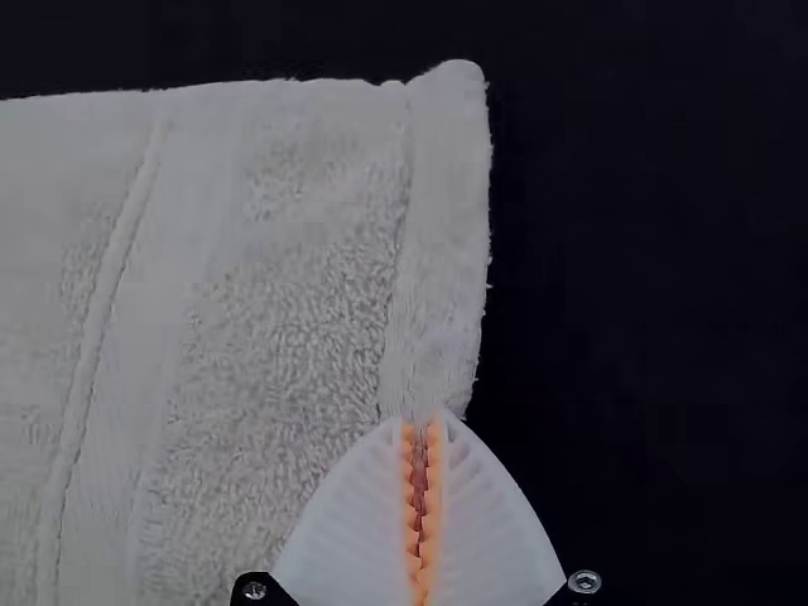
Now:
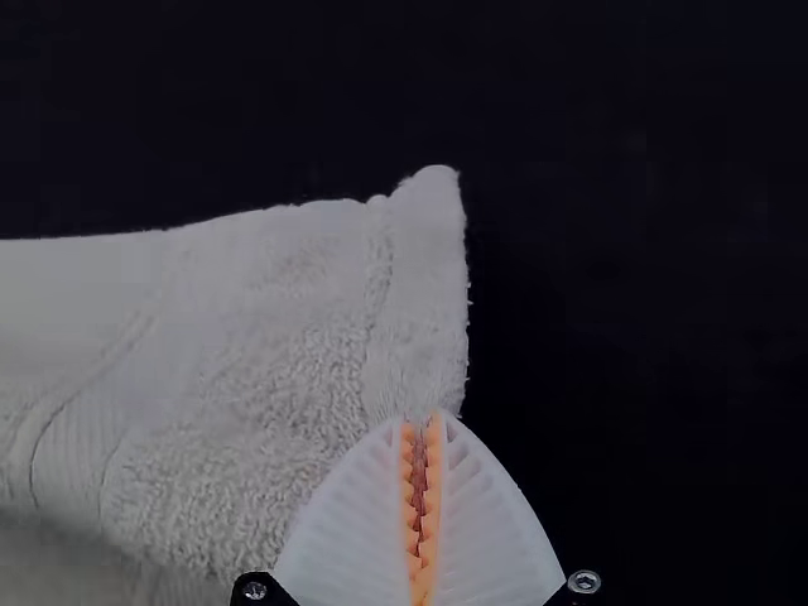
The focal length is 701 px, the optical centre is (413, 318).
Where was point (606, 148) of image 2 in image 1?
[711, 394]
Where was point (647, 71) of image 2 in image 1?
[761, 244]
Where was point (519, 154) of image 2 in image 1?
[585, 410]
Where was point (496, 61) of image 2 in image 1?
[546, 221]
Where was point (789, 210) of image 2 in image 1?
out of view
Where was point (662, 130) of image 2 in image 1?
[783, 355]
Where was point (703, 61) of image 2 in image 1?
out of view
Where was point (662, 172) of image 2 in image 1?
[781, 431]
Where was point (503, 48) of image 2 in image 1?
[555, 196]
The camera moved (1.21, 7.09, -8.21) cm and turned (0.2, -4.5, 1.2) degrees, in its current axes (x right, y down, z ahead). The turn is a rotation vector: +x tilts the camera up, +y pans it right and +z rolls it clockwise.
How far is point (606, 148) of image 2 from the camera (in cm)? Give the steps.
In image 1: (711, 394)
Lens distortion: too large to triangulate
Depth ≈ 21.3 cm
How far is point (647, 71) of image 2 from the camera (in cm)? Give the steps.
In image 1: (761, 244)
Lens distortion: too large to triangulate
Depth ≈ 22.7 cm
